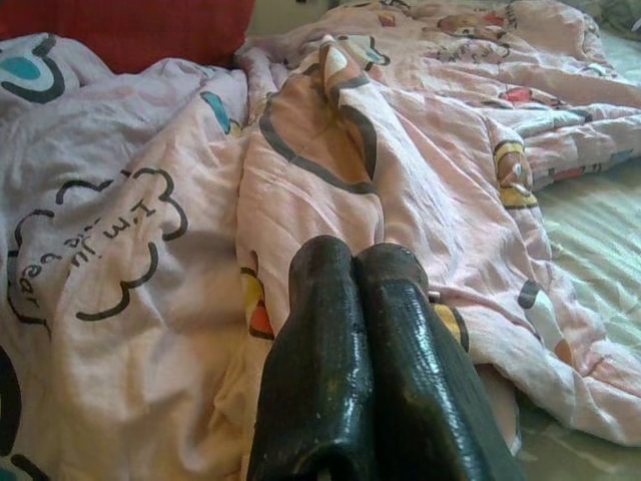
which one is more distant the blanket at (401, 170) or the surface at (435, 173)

My answer is the surface at (435, 173).

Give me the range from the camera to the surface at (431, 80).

25.3 in.

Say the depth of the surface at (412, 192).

It's 10.4 in away.

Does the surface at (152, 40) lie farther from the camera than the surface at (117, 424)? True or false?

true

